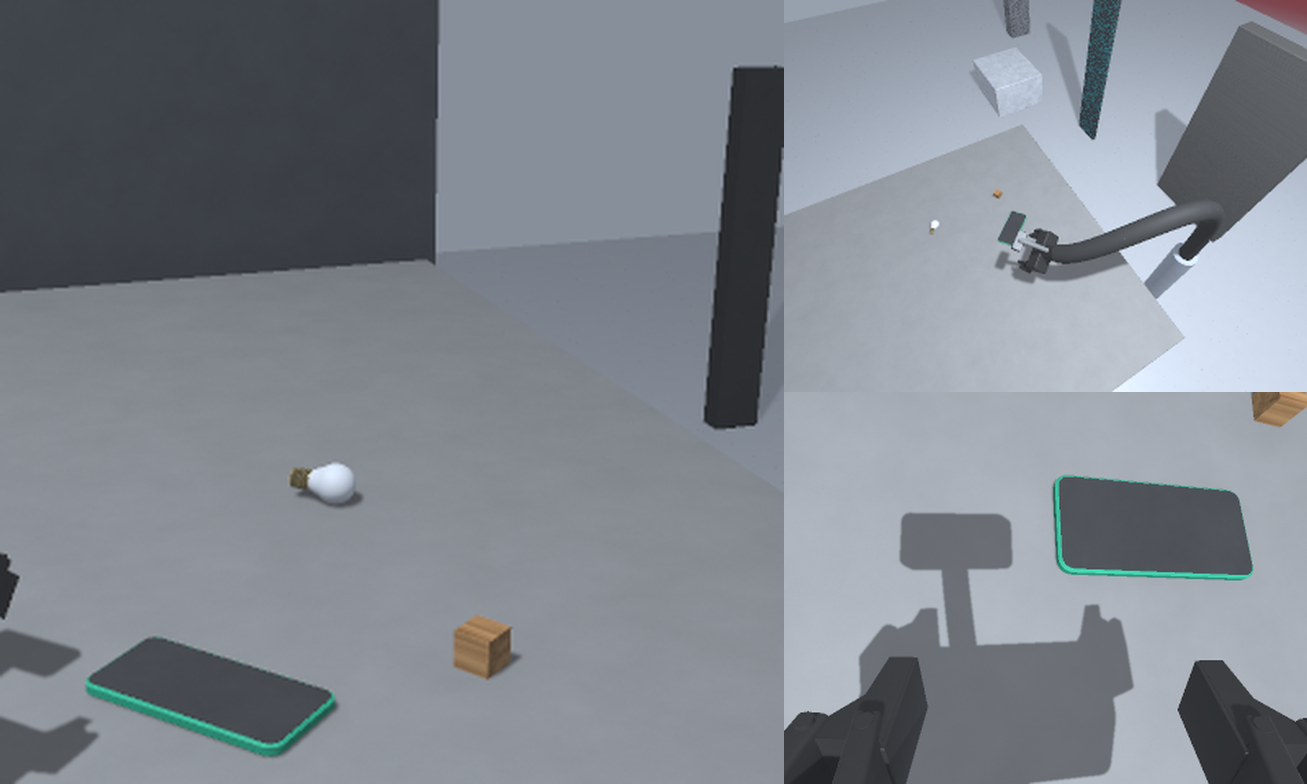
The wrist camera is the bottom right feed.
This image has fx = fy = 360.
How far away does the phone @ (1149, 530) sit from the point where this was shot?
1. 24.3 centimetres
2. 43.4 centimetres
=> 1. 24.3 centimetres
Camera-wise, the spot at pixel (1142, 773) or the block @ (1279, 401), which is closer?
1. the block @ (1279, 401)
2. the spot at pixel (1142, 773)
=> 2. the spot at pixel (1142, 773)
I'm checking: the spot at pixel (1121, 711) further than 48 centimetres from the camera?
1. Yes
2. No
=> 2. No
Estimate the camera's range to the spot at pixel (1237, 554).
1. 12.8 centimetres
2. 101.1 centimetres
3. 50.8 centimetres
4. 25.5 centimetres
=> 4. 25.5 centimetres
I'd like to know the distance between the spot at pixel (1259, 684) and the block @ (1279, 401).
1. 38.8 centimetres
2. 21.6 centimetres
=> 2. 21.6 centimetres
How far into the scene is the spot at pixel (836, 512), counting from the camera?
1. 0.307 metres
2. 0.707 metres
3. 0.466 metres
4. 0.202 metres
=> 4. 0.202 metres
